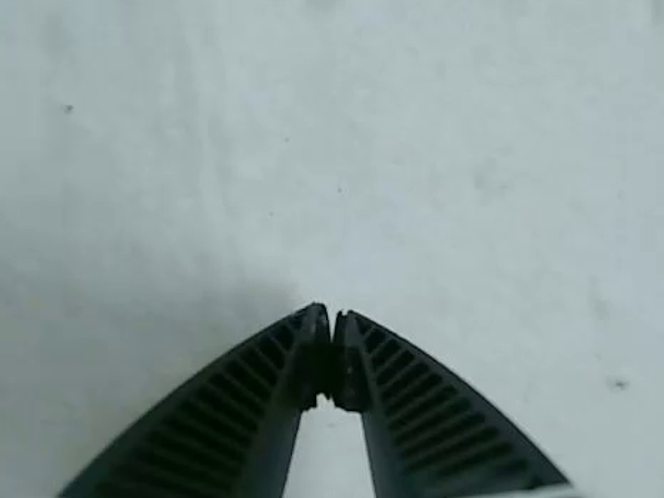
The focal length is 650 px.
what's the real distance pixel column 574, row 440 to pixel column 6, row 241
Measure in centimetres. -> 15.6 cm.
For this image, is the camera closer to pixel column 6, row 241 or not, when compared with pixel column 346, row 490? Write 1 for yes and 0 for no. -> 1
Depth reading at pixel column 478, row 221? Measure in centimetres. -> 16.8 cm.
